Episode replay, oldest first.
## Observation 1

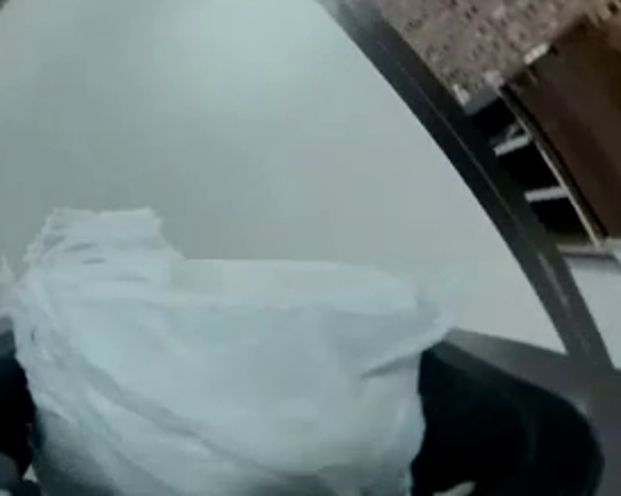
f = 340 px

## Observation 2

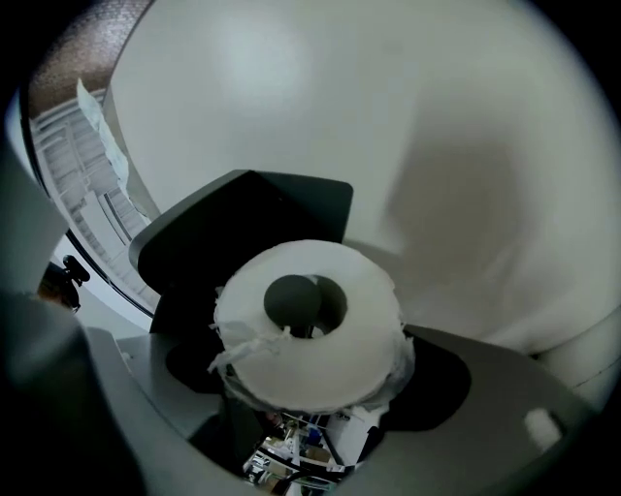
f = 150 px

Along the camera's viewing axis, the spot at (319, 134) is 7.5 cm out.
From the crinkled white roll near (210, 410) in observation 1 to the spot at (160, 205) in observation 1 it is 16.2 cm.
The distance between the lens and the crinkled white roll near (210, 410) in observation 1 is 6.3 cm.
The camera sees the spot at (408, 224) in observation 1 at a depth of 19.7 cm.
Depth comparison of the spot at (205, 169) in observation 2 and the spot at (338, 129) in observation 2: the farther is the spot at (205, 169) in observation 2.
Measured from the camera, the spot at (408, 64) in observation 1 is 19.4 cm away.
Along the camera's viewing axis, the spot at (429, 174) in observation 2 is 7.0 cm out.
